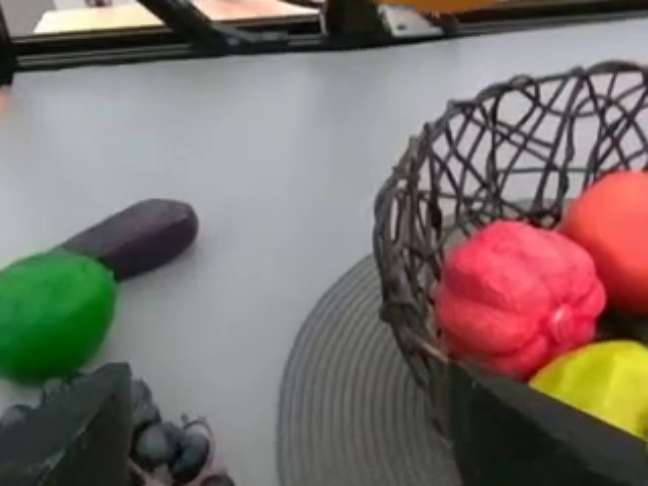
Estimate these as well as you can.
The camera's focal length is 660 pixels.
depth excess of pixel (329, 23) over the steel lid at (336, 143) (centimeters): steel lid not visible
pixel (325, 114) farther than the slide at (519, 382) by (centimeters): slide not visible
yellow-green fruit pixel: (624, 393)
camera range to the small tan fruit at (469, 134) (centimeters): not in view
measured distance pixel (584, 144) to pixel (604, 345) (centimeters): 23
